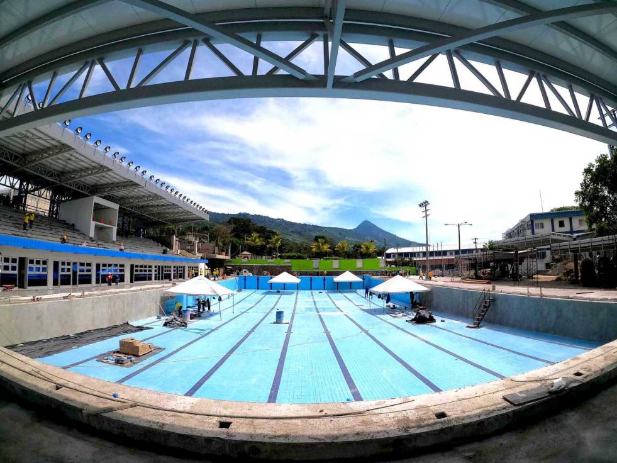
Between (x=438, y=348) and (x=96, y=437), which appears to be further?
(x=438, y=348)

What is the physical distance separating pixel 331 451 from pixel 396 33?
18.1 feet

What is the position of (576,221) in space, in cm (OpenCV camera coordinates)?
(3867, -146, 3943)

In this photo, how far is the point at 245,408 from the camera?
253 cm

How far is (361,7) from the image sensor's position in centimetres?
416

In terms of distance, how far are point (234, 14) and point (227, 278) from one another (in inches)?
1172

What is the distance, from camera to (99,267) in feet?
65.9

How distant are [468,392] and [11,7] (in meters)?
8.36

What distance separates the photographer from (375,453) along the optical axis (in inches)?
77.3

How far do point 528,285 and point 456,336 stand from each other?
438 inches

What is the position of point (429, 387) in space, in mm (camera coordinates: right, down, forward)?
(2987, 3876, 6734)

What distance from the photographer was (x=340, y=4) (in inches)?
114

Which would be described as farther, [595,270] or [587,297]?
[595,270]

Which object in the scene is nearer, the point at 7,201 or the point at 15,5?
the point at 15,5

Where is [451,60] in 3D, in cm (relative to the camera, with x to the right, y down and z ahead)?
(237, -282, 451)

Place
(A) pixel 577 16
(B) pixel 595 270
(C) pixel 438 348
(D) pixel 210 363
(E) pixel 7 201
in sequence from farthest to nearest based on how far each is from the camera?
(E) pixel 7 201 > (B) pixel 595 270 > (C) pixel 438 348 > (D) pixel 210 363 > (A) pixel 577 16

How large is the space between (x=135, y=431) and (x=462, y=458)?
250cm

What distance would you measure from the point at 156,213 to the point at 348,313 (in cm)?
2898

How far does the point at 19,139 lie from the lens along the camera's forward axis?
50.6ft

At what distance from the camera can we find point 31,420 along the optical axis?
2.49 metres

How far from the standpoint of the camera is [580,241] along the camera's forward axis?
18.9m

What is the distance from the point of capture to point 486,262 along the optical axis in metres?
33.5

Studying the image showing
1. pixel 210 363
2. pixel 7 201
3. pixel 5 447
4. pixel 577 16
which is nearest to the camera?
pixel 5 447
